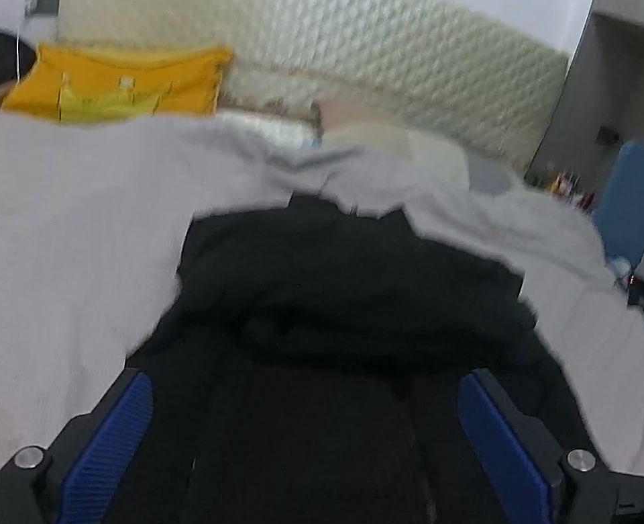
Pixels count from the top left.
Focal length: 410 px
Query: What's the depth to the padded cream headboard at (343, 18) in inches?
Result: 42.1 in.
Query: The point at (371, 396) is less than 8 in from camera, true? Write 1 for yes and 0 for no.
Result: 0
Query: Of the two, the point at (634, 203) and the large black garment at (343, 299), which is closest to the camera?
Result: The large black garment at (343, 299).
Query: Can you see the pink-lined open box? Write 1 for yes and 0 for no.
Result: 0
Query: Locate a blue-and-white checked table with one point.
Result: I can't find the blue-and-white checked table in this picture.
